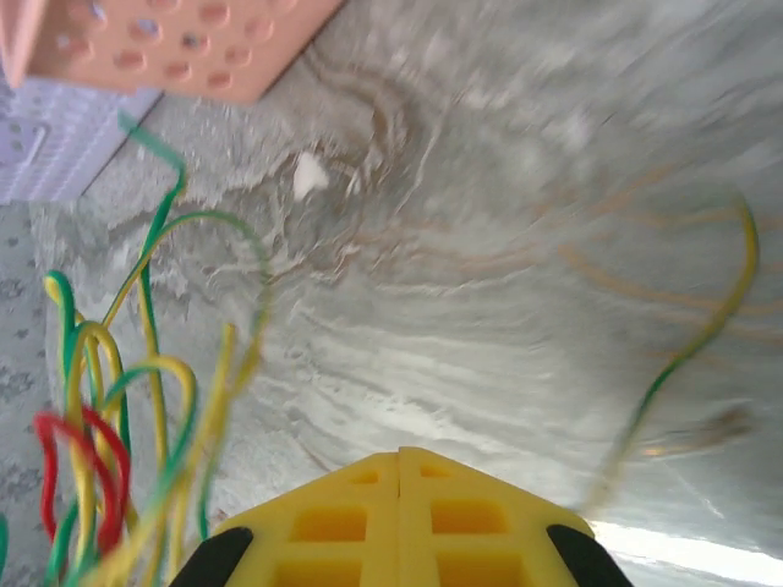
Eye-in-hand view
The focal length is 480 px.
Input: How far would the fingers have to move in a straight line to touch the pink basket at [222, 49]?
Output: Distance from the fingertips to the pink basket at [222, 49]: 5.6 in.
